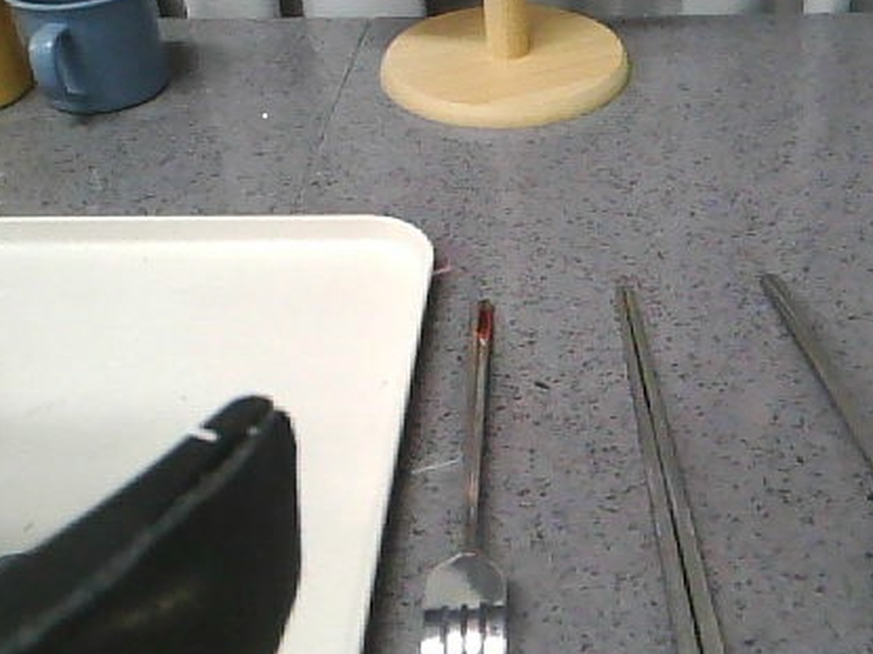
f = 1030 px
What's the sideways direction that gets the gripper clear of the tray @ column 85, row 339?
right

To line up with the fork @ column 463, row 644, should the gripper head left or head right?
left

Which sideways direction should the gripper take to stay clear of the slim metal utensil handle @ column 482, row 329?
right

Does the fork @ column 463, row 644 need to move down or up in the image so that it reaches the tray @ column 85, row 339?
up

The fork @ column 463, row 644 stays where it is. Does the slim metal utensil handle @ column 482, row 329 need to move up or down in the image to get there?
down

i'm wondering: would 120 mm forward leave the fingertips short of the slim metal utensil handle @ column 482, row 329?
yep

